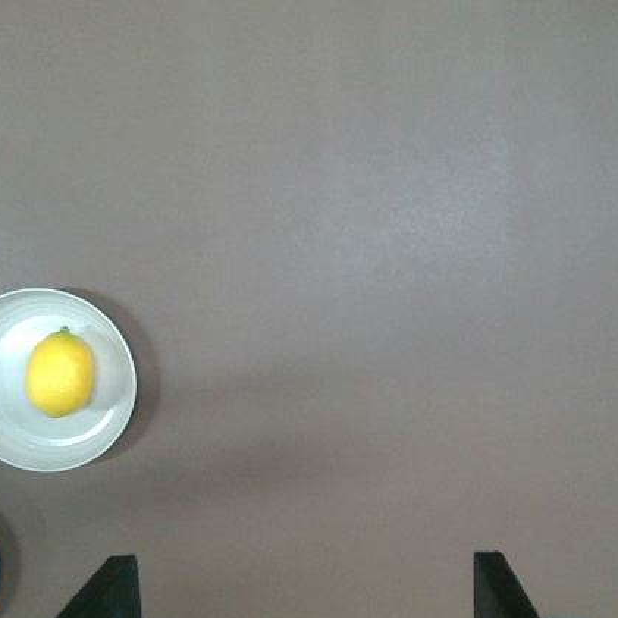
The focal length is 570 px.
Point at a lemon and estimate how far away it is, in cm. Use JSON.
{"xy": [60, 373], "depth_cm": 56.0}
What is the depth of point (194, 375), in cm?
62.6
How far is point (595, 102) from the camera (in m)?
0.597
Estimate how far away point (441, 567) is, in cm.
65.8
